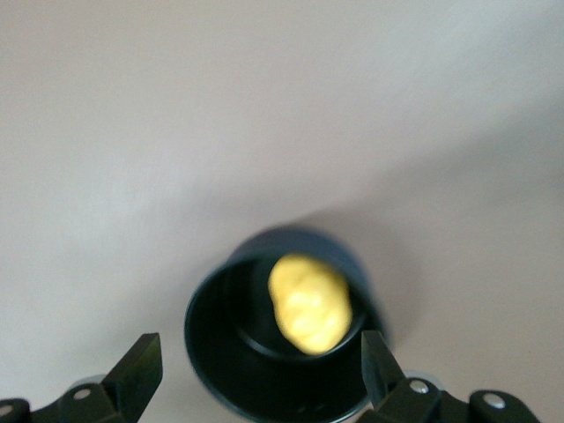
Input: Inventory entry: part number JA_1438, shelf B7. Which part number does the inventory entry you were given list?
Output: The inventory entry lists part number JA_1438.
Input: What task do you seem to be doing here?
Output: Handling a container with something inside
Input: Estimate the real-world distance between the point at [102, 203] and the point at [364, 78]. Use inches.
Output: Roughly 11.8 inches.
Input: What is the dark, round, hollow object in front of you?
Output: It is an open container, like a pot or cup.
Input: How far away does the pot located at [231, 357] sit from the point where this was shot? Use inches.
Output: Roughly 13.4 inches.
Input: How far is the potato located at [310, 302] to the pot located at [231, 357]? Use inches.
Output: Roughly 4.5 inches.
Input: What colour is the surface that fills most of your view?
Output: Off-white or light grey
